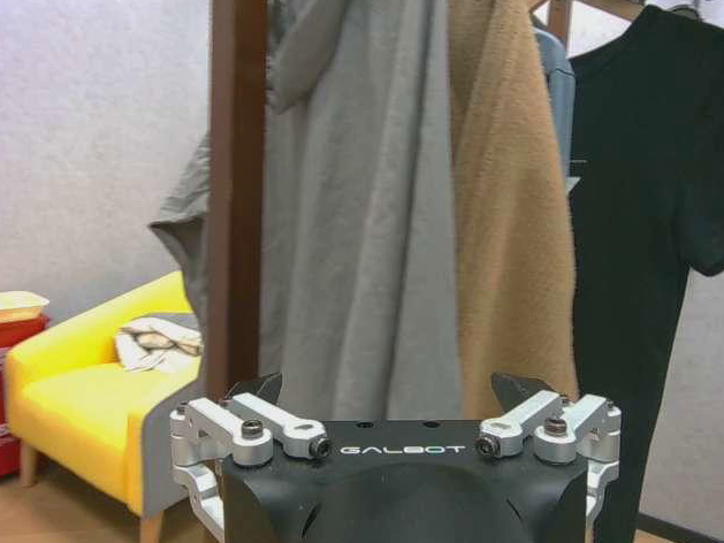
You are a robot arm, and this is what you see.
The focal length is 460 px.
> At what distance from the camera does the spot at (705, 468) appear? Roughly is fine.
144 cm
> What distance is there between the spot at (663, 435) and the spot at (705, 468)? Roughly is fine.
14 cm
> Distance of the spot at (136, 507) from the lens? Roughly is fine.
116 cm
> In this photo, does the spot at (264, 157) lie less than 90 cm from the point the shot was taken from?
Yes
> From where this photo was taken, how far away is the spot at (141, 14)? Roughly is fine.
204 cm
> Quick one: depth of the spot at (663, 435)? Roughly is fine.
149 cm
